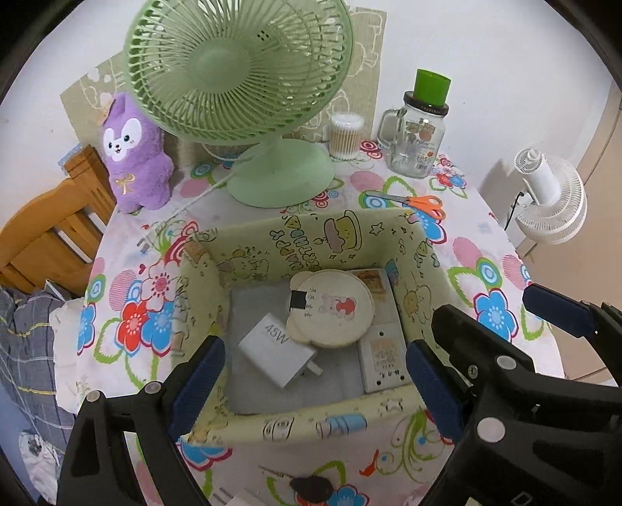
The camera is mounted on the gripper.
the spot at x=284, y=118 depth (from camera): 0.198 m
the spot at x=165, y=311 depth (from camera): 0.249 m
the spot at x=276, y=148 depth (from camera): 0.311 m
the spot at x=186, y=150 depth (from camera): 0.371 m
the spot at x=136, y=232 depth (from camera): 0.313 m
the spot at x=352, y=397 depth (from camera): 0.198 m
